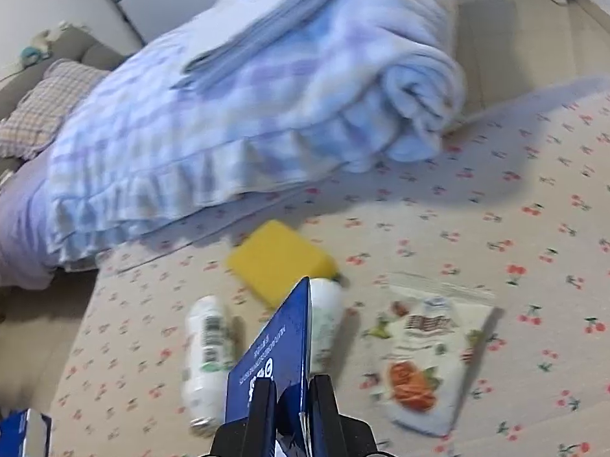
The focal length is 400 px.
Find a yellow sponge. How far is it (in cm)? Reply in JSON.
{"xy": [274, 259], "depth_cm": 32.1}
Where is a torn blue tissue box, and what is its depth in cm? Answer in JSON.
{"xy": [22, 441], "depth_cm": 22.9}
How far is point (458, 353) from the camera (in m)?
0.217
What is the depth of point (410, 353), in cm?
23.9
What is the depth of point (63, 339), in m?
1.093
